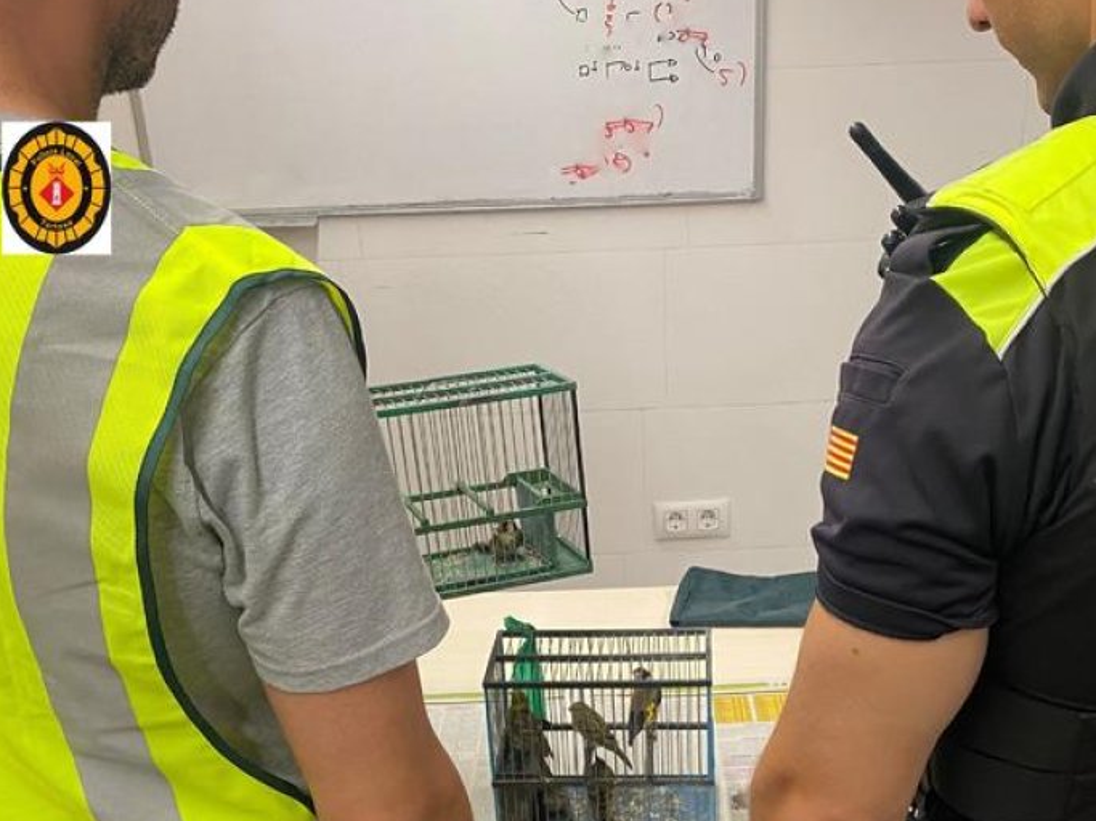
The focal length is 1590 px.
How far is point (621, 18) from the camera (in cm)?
283.3
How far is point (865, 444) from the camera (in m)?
1.066
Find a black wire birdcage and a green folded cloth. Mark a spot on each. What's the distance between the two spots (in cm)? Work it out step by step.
Black wire birdcage: at (602, 736), depth ≈ 154.4 cm
Green folded cloth: at (742, 600), depth ≈ 203.8 cm
Difference across the image ≈ 20.7 cm
Depth difference = 203.8 − 154.4 = 49.4 cm
Straight-line distance = √(difference across the image² + depth difference²) = √(20.7² + 49.4²) = 53.6 cm
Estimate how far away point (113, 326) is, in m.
0.954
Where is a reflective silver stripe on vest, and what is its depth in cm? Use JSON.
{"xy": [79, 627], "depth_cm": 100.8}
